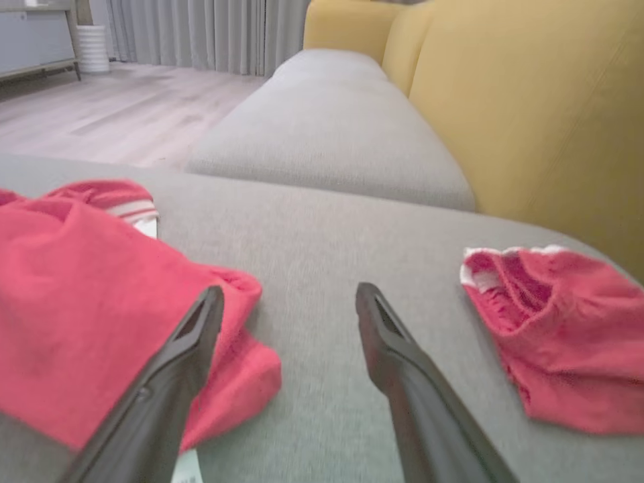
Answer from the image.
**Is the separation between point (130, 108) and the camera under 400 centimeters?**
Yes

